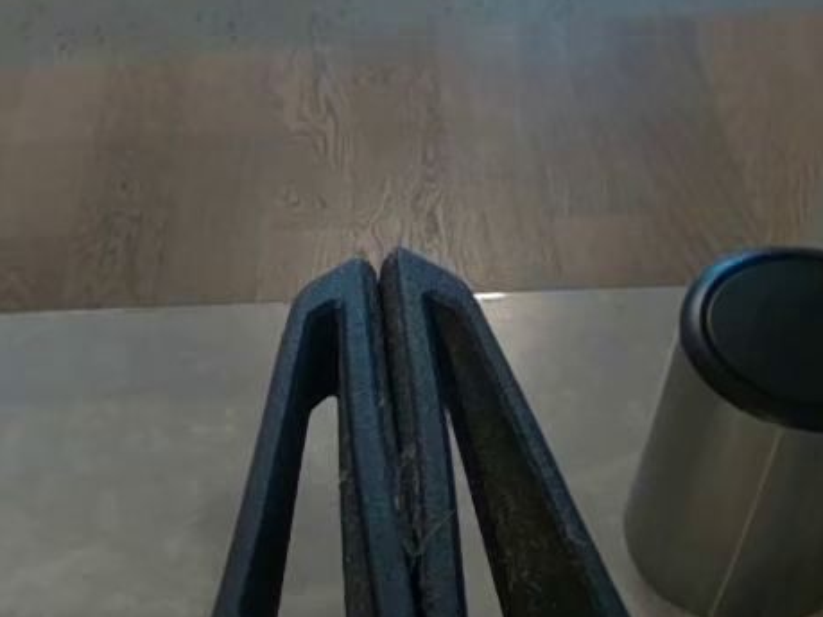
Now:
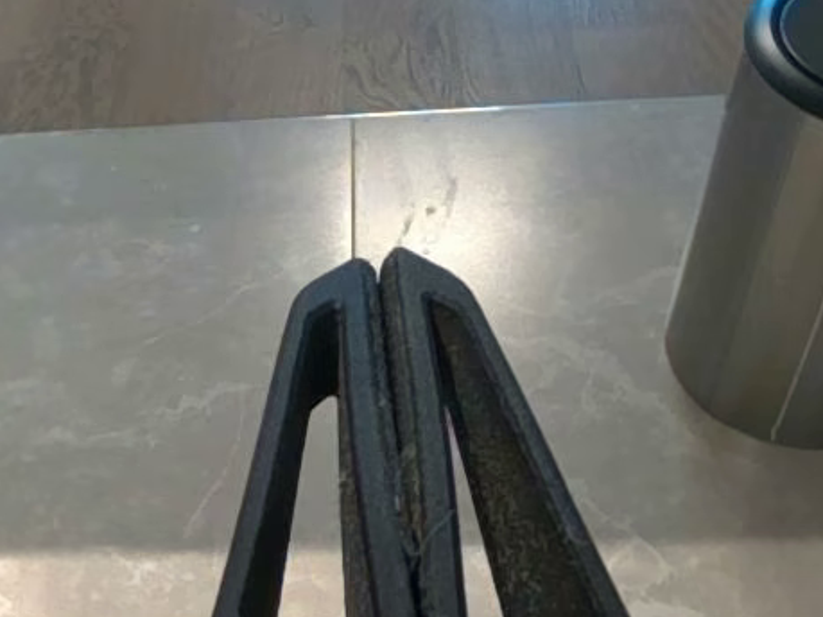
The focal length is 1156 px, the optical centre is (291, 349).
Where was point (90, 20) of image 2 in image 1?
[132, 196]
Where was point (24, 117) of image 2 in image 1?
[79, 294]
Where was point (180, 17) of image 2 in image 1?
[211, 195]
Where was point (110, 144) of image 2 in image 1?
[154, 323]
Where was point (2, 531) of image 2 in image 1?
out of view
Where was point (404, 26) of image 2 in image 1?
[407, 210]
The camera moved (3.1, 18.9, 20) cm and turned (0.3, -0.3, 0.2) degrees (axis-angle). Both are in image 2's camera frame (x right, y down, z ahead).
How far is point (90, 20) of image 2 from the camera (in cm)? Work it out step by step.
Same point in image 1: (132, 196)
Lens distortion: small
Without the rotation = (132, 196) rotated by (-0.3, 0.3, -0.2) degrees = (138, 203)
Disparity in y = 203 − 20 = 183 px
Pixels from centre = 203 − 349 = -146 px
Depth = (focal length × move down − pixels from centre × move ahead) / disparity = (1156 × 18.9 − (-146) × 20) / 183 = (21848.4 − (-2920)) / 183 = 24768.4 / 183 = 135.3 cm
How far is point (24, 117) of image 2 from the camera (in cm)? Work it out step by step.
Same point in image 1: (79, 294)
Lens distortion: small
Without the rotation = (79, 294) rotated by (-0.3, 0.3, -0.2) degrees = (85, 301)
Disparity in y = 301 − 117 = 184 px
Pixels from centre = 301 − 349 = -48 px
Depth = (focal length × move down − pixels from centre × move ahead) / disparity = (1156 × 18.9 − (-48) × 20) / 184 = (21848.4 − (-960)) / 184 = 22808.4 / 184 = 124.0 cm
